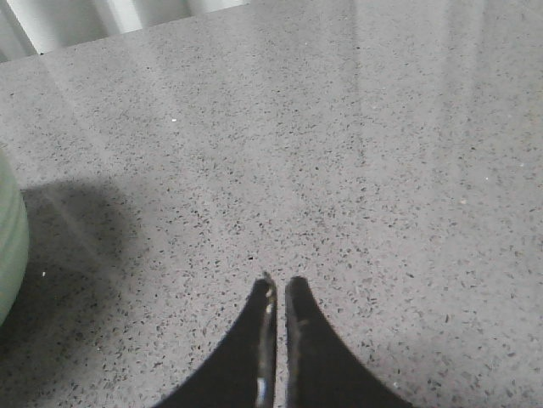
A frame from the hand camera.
more distant of the spot at pixel (264, 296) / the spot at pixel (338, 84) ... spot at pixel (338, 84)
the spot at pixel (268, 347) distance from lens (cm) ... 8
the spot at pixel (421, 335)-the spot at pixel (120, 295) closer to camera ... spot at pixel (421, 335)
range to the spot at pixel (205, 42) (cm) ... 50
